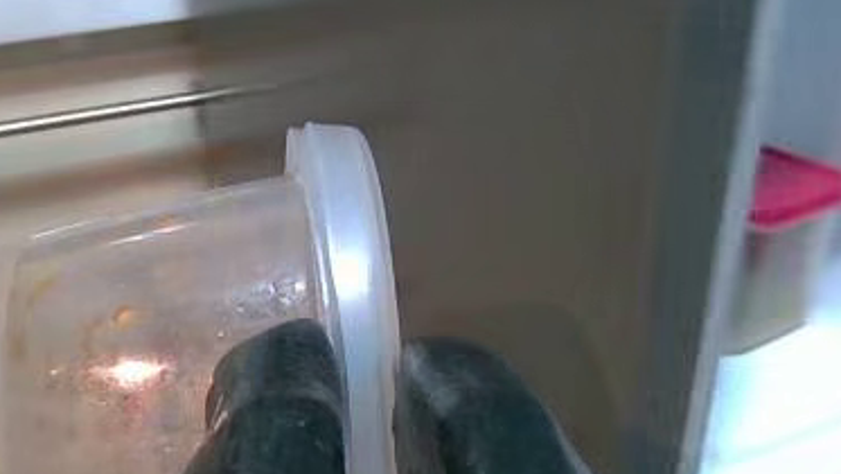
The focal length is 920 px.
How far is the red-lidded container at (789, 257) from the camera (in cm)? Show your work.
Actual size ~ 7.7 cm
Endpoints: (776, 338), (807, 158)
Apparent size = sqrt((807 - 776)**2 + (338 - 158)**2) = 183 px
Depth = focal length * actual size / apparent size = 920 * 7.7 / 183 = 38.7 cm
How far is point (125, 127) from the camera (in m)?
0.62
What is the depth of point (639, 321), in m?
0.24
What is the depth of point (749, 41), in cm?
19.2
